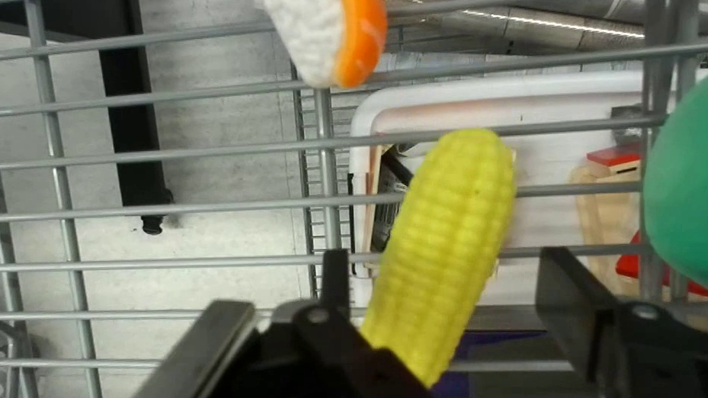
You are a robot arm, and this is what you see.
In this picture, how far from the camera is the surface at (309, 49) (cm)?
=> It's 16.3 cm away.
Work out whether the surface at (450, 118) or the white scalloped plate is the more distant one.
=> This photo doesn't show any white scalloped plate.
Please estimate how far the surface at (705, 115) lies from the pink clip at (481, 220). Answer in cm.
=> The camera can't see the pink clip from here.
